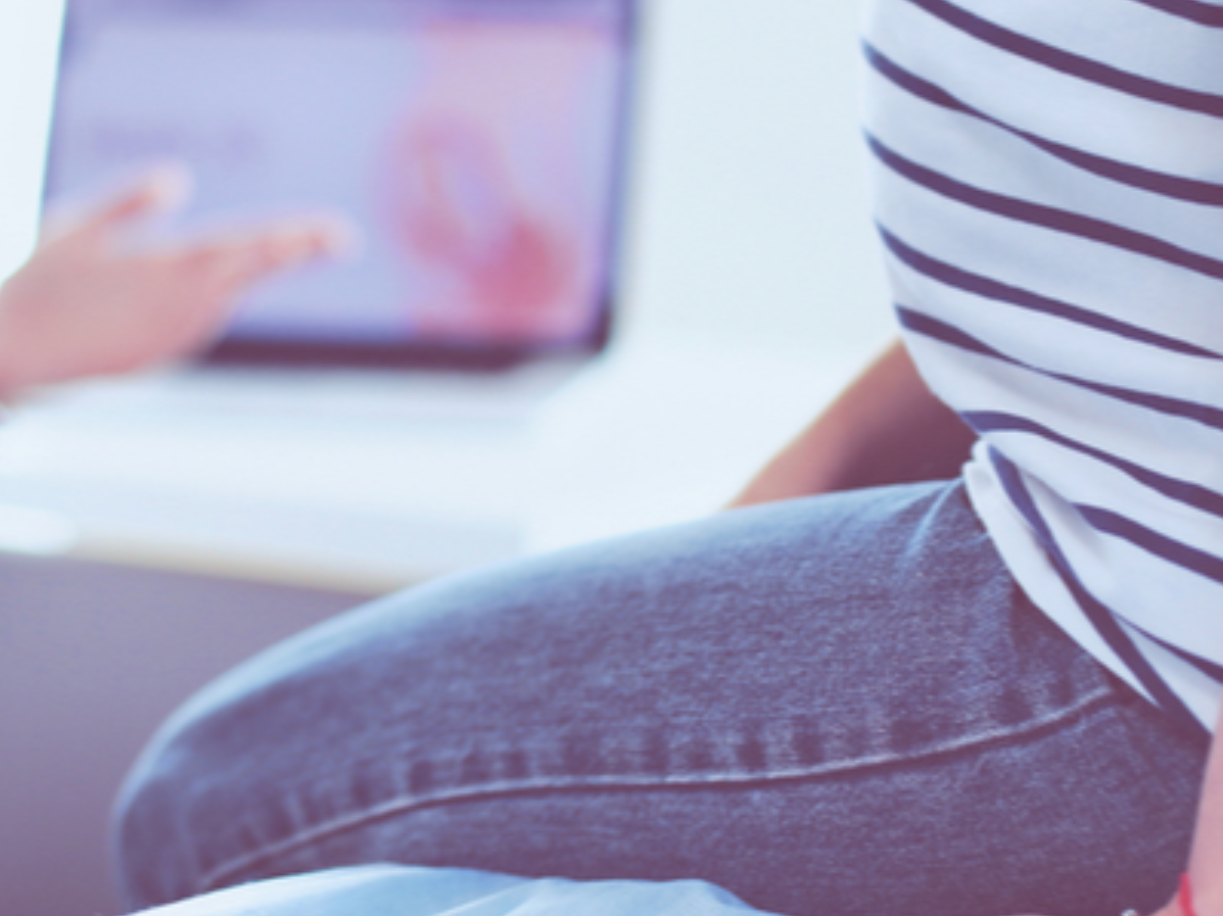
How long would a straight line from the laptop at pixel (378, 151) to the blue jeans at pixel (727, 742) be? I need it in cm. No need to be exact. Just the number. 74
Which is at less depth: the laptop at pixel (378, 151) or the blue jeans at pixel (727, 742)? blue jeans
